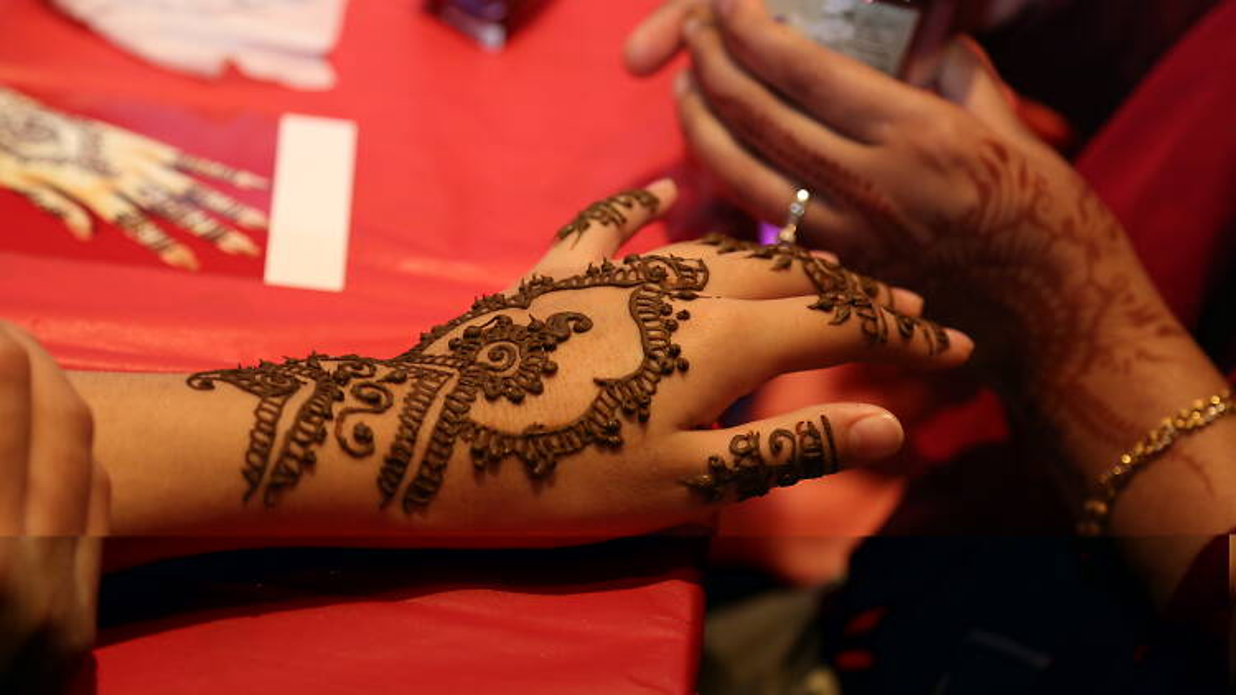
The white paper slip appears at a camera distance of 570 millimeters.
